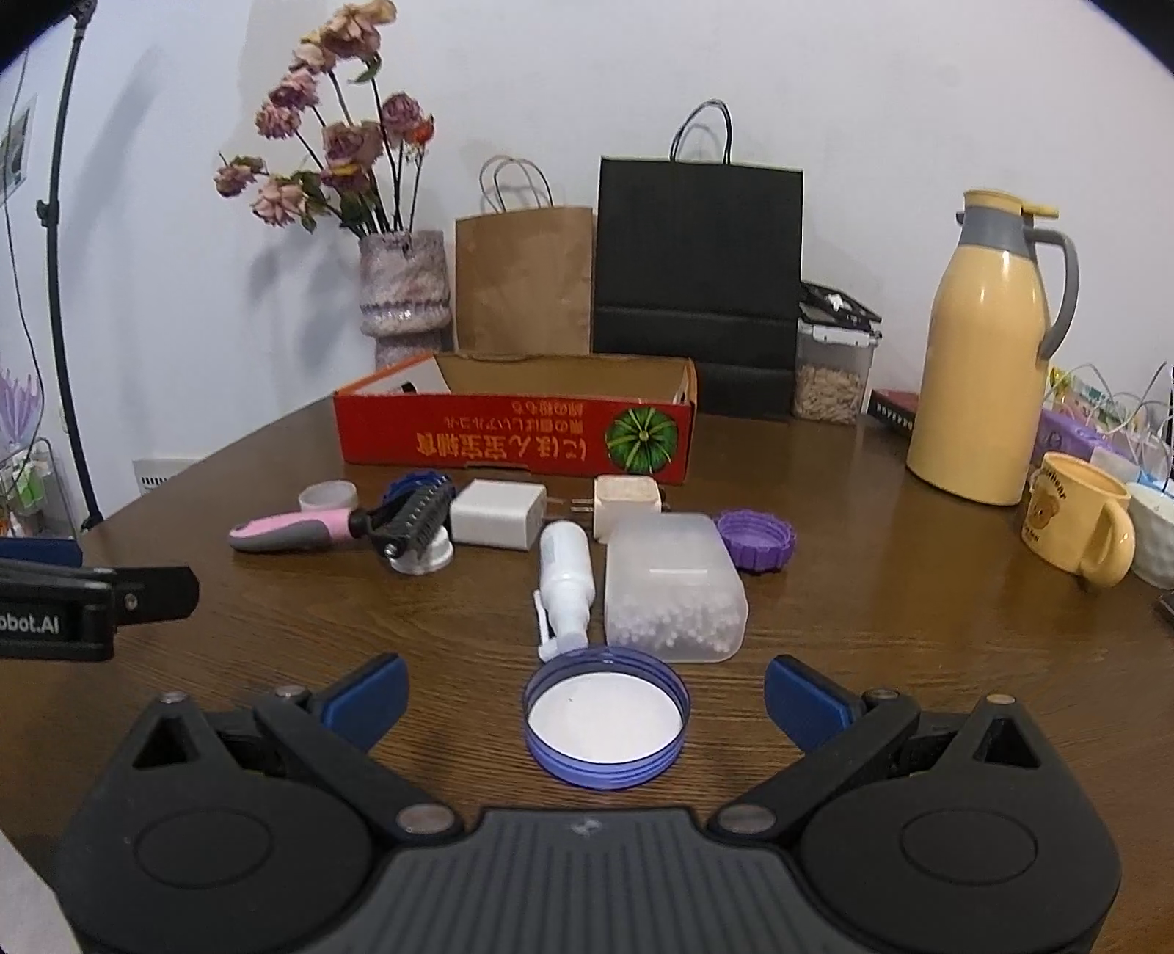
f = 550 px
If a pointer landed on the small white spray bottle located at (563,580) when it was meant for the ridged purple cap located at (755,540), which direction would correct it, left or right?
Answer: right
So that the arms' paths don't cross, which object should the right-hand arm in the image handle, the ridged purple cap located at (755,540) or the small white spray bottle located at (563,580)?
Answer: the ridged purple cap
